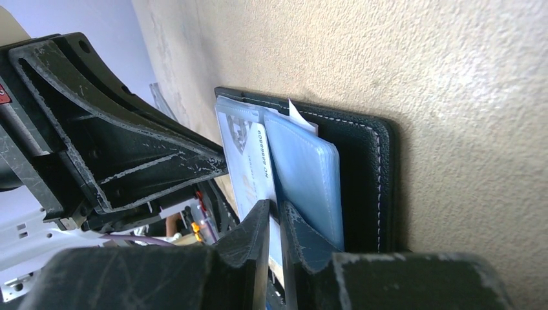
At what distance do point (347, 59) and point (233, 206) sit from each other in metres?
0.26

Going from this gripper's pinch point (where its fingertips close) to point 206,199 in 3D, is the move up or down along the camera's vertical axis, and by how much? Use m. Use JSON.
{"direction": "down", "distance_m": 0.029}

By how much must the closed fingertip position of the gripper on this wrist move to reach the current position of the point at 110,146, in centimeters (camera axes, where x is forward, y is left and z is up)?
(2.2, 10.1, 3.4)

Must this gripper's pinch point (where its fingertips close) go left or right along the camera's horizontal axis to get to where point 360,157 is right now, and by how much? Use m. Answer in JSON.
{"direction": "right", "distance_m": 0.028}

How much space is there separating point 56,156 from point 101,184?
28mm

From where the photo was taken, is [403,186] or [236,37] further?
[236,37]

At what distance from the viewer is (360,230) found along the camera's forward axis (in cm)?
10.1

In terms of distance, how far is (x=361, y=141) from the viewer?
85mm

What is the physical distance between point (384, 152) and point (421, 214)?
19 millimetres

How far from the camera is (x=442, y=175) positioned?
65mm

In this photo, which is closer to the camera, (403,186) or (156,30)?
(403,186)

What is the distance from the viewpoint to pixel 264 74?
12.8cm

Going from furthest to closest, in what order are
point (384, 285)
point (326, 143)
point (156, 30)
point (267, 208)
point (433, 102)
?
point (156, 30), point (267, 208), point (326, 143), point (433, 102), point (384, 285)

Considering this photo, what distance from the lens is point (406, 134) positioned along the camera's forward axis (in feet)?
0.23

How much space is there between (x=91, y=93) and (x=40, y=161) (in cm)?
4.5

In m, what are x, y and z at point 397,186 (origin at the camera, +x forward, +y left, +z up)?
(0.079, -0.033, -0.008)

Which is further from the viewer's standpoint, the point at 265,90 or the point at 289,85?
the point at 265,90

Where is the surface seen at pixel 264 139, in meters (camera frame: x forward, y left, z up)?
(0.135, 0.007, 0.010)

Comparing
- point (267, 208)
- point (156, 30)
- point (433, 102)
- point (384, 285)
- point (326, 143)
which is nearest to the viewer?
point (384, 285)

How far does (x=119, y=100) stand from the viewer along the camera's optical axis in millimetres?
169

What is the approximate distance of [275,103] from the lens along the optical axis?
0.414 feet

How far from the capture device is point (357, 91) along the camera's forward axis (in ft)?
0.26

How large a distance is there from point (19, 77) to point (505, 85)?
185 mm

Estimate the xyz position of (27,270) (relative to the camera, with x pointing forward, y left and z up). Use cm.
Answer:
(34.4, 31.2, -13.8)

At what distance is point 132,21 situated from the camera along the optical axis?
528 mm

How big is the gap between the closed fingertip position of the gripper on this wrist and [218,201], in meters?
0.23

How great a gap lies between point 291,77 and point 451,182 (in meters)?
0.07
